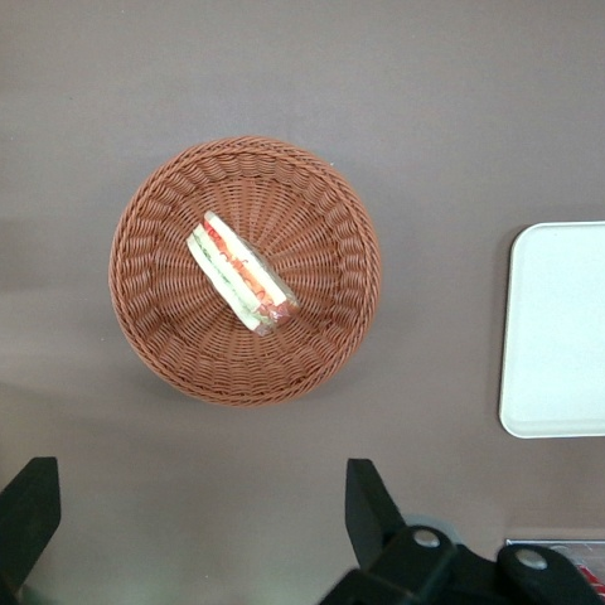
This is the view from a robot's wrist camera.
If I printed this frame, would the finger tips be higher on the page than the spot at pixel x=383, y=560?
yes
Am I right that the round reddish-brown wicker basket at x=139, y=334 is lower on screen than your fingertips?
no
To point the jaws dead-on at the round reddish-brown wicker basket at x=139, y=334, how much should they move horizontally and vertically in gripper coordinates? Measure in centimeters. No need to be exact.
10 left; 4 down
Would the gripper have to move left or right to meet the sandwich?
right
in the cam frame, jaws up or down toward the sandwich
up
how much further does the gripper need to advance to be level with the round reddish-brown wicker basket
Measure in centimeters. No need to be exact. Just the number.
38
